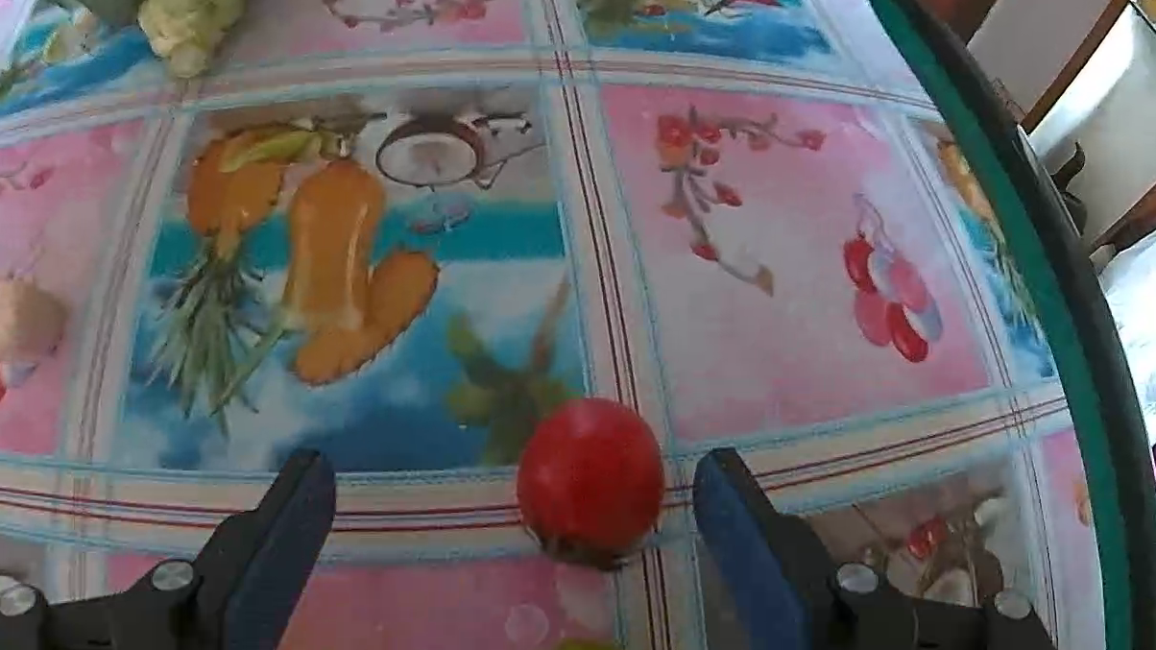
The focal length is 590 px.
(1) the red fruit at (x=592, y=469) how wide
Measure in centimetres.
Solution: 3.0
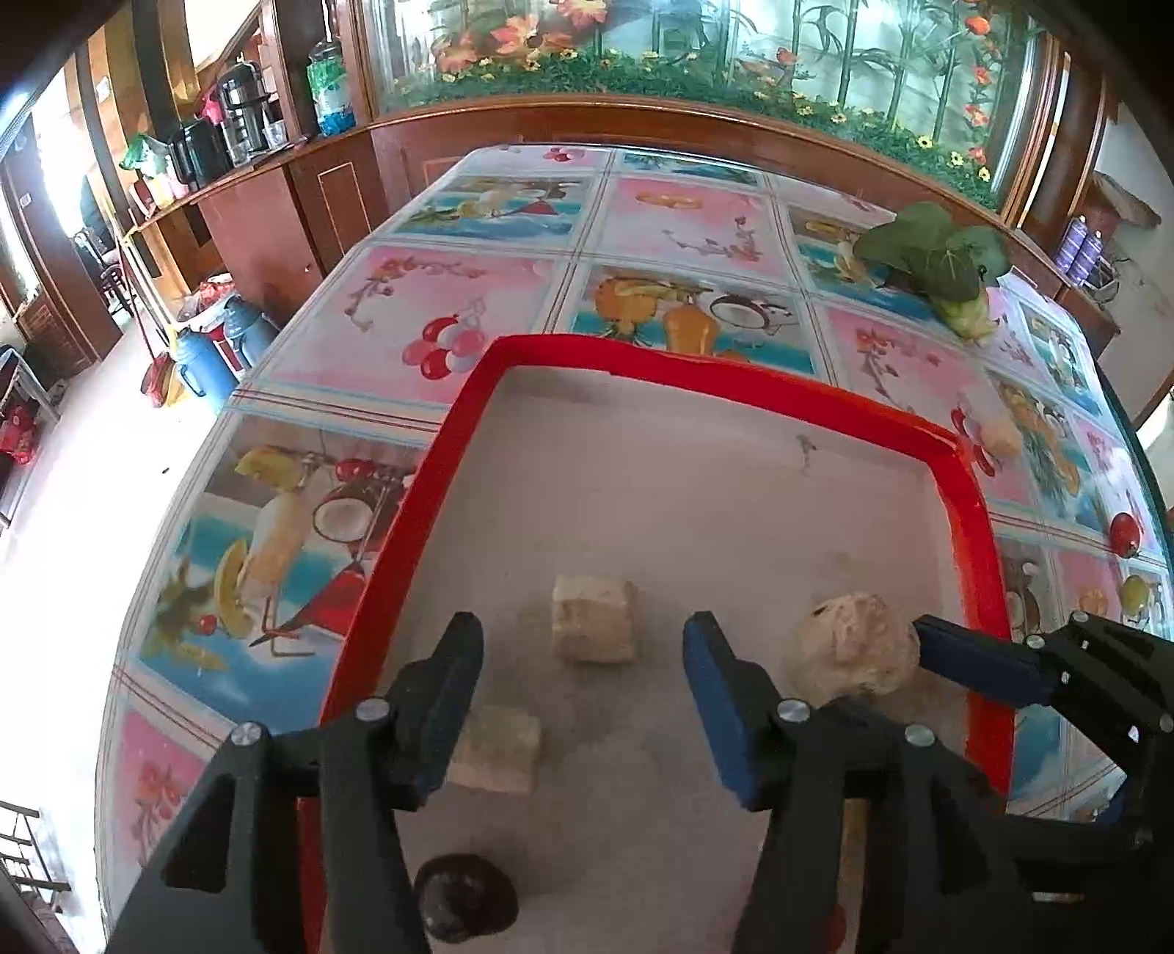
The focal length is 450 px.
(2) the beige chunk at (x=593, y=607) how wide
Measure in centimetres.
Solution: 2.0
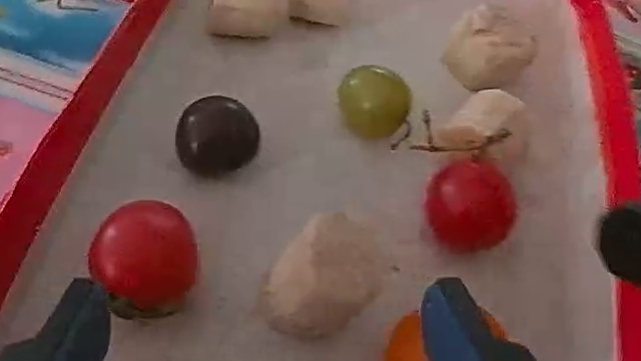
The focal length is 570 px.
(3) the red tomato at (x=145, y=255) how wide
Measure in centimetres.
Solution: 3.0
